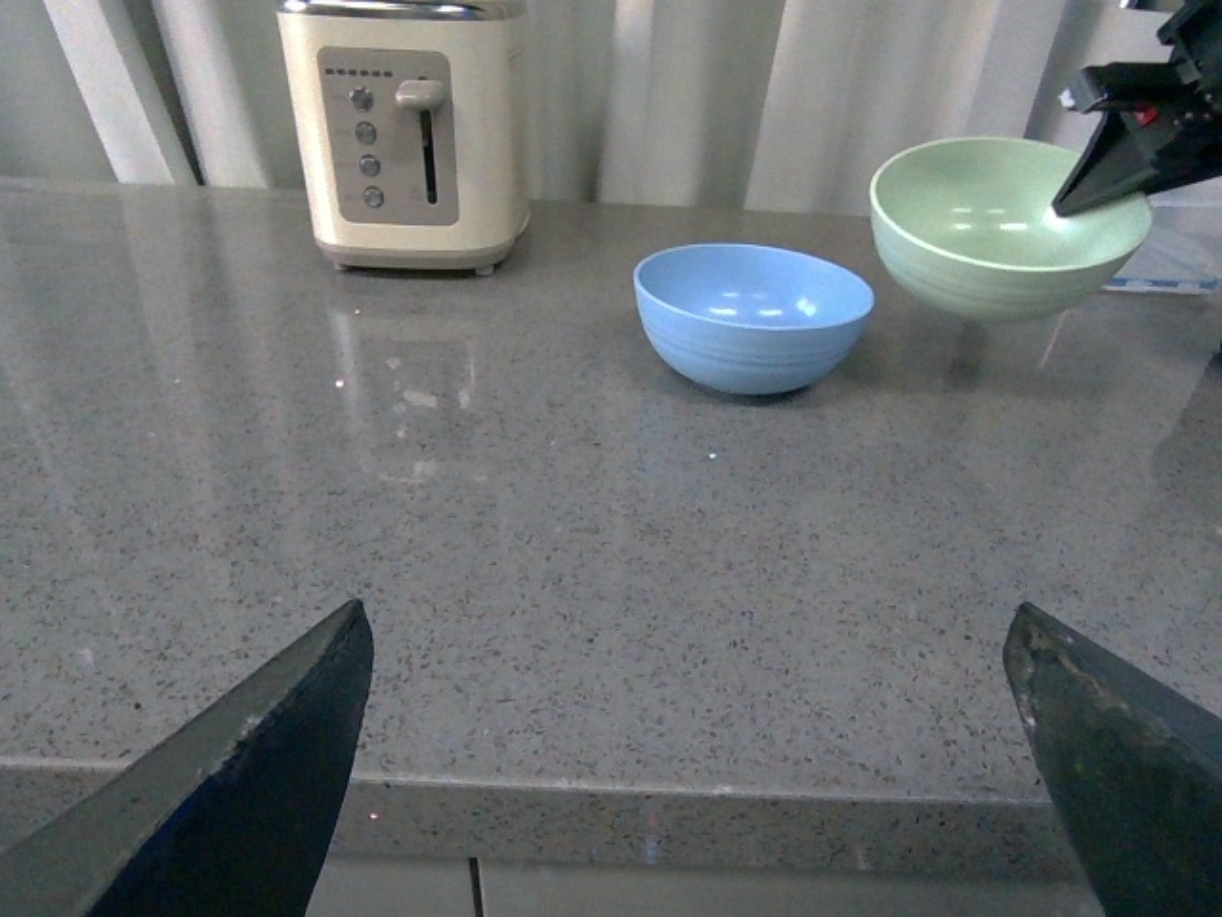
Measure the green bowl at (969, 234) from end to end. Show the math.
Physical span ≈ 14.0 cm
Edge pixels: (873, 229), (1148, 229)
Span in pixels = 1148 − 873 = 275 px
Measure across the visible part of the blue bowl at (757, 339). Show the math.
Physical span ≈ 11.5 cm
Edge pixels: (642, 319), (865, 319)
Span in pixels = 865 − 642 = 223 px
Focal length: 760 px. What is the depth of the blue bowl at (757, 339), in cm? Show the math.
Distance from the camera = focal length × physical span ÷ span in pixels = 760 × 11.5 ÷ 223 = 39.2 cm
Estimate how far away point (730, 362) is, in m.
0.390
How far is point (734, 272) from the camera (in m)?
0.483
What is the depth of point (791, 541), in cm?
32.1
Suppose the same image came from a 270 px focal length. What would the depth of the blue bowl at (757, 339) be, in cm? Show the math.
Distance from the camera = focal length × physical span ÷ span in pixels = 270 × 11.5 ÷ 223 = 13.9 cm
